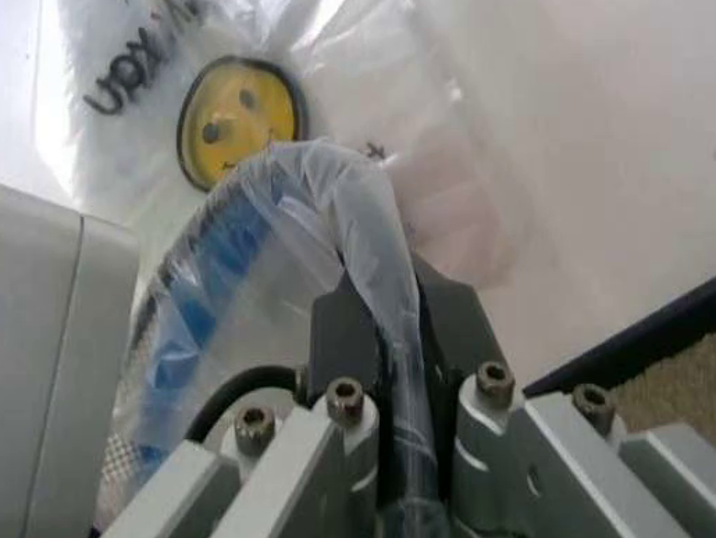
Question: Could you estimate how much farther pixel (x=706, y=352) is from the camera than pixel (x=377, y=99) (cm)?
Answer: 14.7

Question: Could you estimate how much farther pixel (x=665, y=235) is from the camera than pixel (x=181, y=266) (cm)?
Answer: 23.9

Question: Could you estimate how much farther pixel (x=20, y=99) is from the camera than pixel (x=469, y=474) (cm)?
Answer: 29.0

